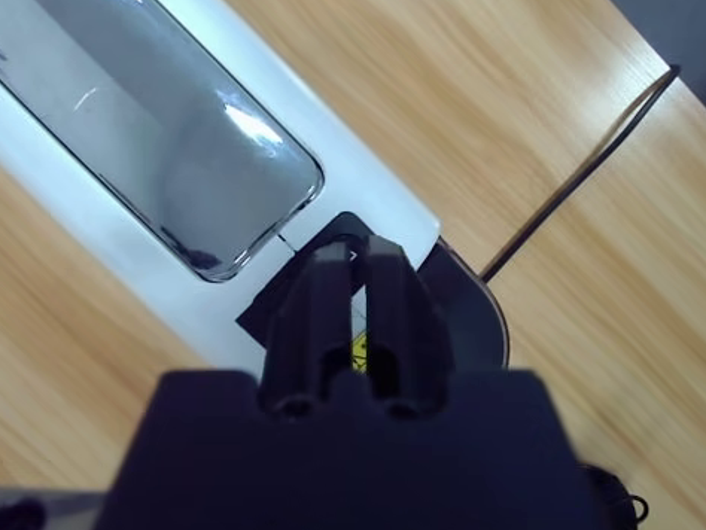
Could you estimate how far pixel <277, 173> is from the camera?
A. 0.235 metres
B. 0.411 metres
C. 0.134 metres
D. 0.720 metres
C
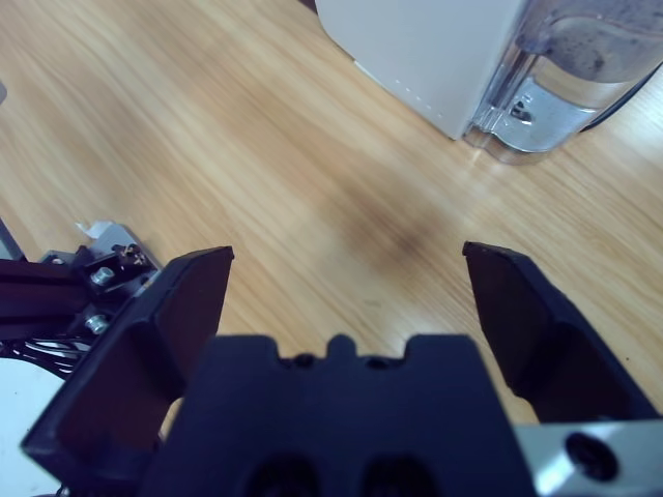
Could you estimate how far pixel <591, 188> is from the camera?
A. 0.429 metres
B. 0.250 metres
B
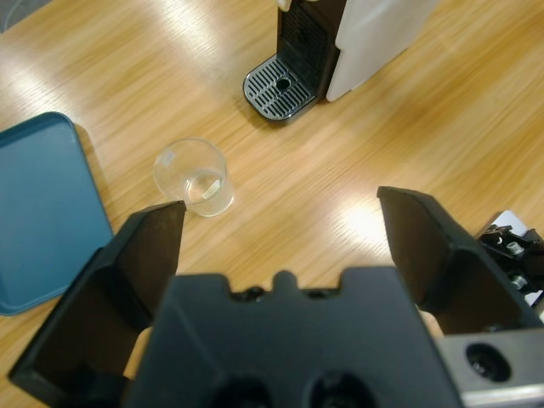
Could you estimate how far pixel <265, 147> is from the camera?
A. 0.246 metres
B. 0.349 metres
B
